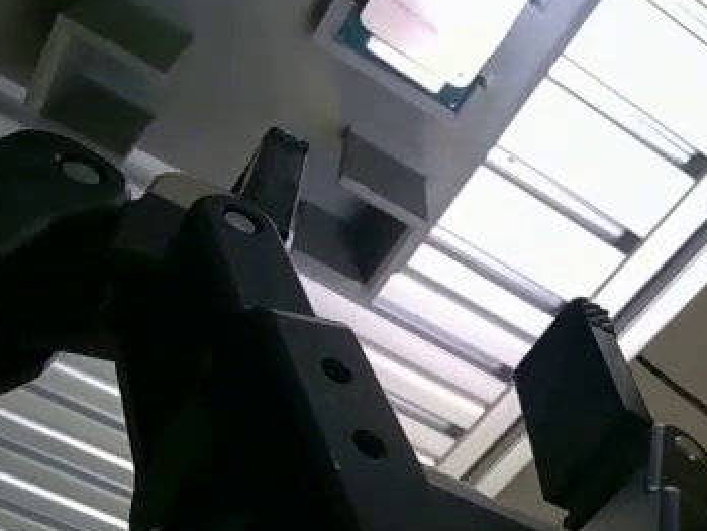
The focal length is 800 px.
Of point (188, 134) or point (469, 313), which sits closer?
point (188, 134)

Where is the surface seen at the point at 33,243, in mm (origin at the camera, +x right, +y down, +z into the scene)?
(-35, -2, 90)

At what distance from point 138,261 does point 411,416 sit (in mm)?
278

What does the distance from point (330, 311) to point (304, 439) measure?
0.850ft

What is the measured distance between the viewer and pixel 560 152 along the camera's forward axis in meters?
0.294

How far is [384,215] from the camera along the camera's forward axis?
291mm

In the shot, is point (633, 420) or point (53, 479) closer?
point (633, 420)

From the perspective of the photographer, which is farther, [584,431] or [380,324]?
[380,324]

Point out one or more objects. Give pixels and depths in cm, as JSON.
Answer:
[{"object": "cpu", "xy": [443, 3], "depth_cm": 24.7}]

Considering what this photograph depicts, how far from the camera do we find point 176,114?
28.6cm

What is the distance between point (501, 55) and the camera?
0.875ft

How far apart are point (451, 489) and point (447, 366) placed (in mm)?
265

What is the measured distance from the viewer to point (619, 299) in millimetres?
324

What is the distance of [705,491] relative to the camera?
10.6 centimetres

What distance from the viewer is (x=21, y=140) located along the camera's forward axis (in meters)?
0.104

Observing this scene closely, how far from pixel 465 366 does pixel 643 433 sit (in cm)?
23.2

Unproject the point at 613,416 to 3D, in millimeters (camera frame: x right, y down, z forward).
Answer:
(40, 24, 122)

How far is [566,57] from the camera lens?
27.5 cm
